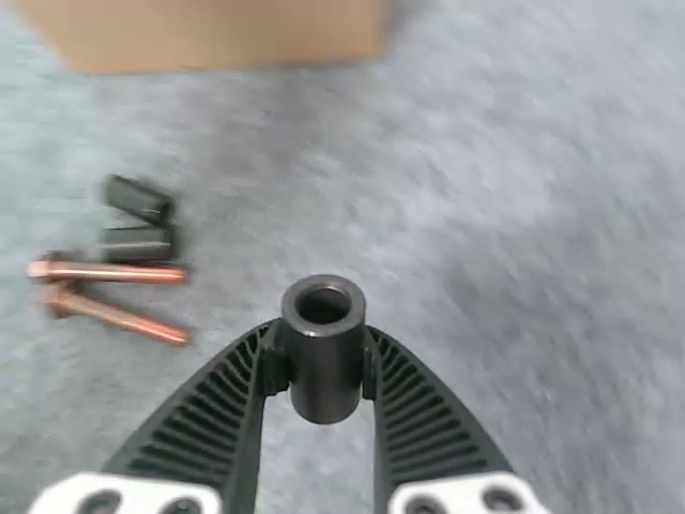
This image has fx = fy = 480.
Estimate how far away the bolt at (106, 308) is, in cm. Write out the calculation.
Physical span ≈ 5.7 cm
Edges: (45, 294), (162, 322)
Span in the image = √((162 - 45)² + (322 - 294)²) = 120 px
Distance = focal length · physical span / span in the image = 480 · 5.7 / 120 = 22.8 cm
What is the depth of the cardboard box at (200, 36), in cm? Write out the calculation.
Physical span ≈ 18.1 cm
Edges: (46, 36), (379, 36)
Span in the image = 379 - 46 = 333 px
Distance = focal length · physical span / span in the image = 480 · 18.1 / 333 = 26.1 cm
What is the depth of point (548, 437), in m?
0.214
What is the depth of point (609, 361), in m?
0.221
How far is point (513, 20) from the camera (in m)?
0.278
